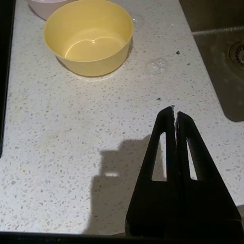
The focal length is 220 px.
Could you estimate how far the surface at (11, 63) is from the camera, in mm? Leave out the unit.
359
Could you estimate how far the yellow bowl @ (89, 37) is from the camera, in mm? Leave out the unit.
378
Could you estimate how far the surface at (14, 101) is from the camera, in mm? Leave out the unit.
326
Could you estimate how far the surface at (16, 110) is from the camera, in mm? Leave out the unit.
318
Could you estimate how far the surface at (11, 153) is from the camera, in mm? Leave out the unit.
290
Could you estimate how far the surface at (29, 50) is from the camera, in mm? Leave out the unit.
368
